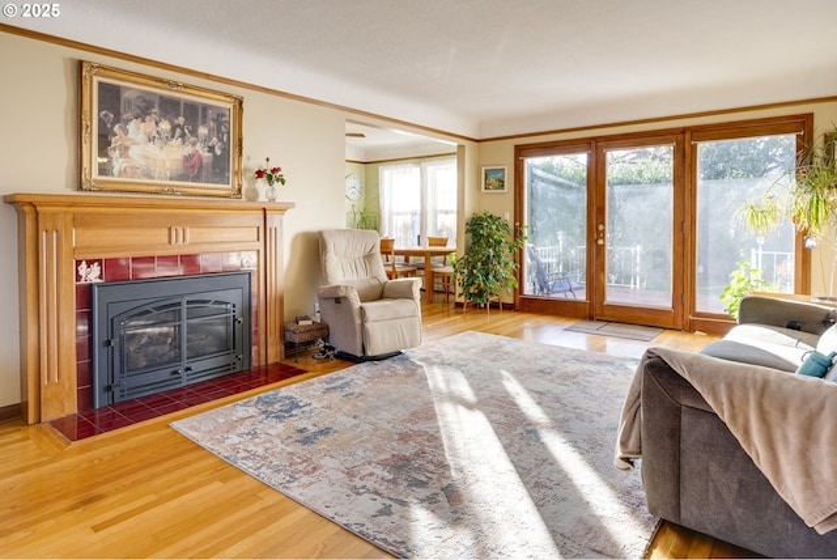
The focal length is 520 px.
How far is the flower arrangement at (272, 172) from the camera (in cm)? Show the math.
Opposite edges: (259, 167), (282, 186)
Real size ≈ 24.3 cm
Apparent size = sqrt((282 - 259)^2 + (186 - 167)^2) = 30 px
Depth = focal length * real size / apparent size = 520 * 24.3 / 30 = 421.2 cm
